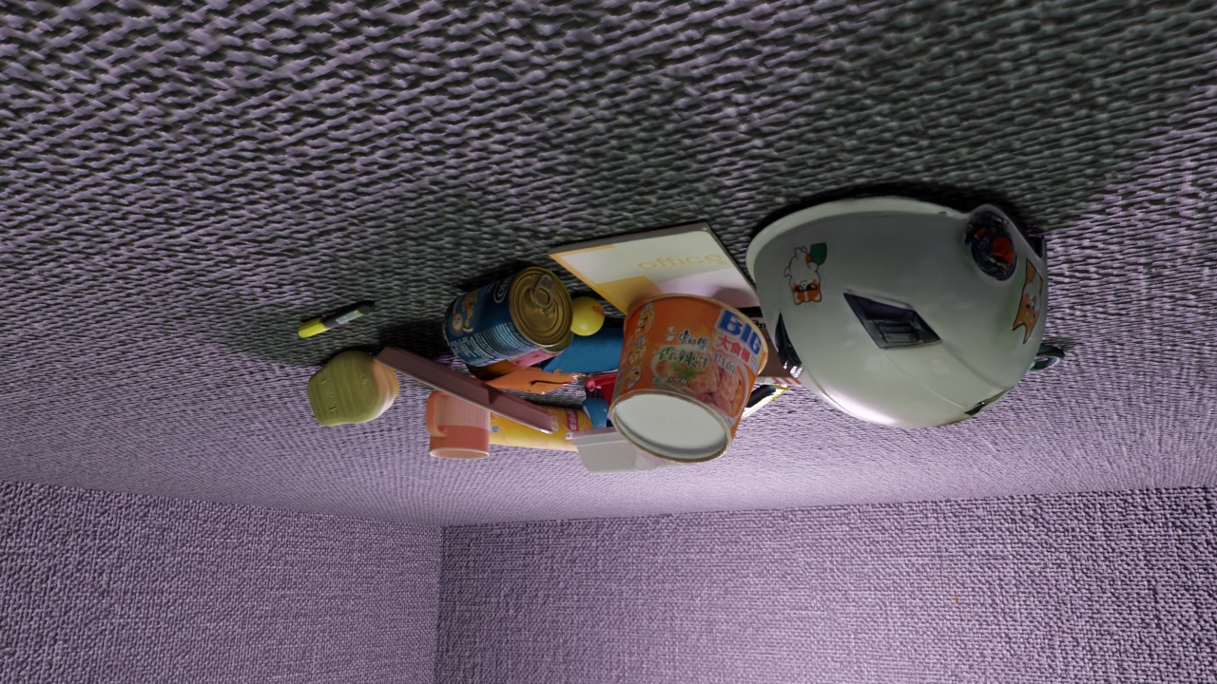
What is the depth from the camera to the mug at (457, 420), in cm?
120.0
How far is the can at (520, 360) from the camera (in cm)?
94.5
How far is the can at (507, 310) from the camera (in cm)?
83.6
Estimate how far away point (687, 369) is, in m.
0.802
